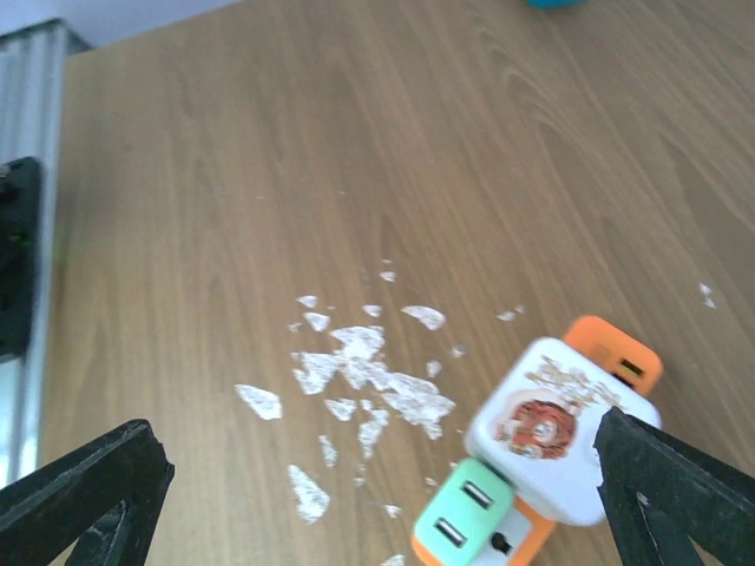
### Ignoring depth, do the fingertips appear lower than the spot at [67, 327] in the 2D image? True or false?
True.

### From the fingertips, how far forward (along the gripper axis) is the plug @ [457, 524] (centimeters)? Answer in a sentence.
Along where the gripper points, the separation between its tips and the plug @ [457, 524] is 5.1 cm.

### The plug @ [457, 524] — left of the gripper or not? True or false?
False

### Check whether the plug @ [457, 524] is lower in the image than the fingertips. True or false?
True.

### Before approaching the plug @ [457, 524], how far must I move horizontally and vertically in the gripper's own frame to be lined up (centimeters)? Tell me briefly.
Go 3.1 cm right and 9.5 cm down.

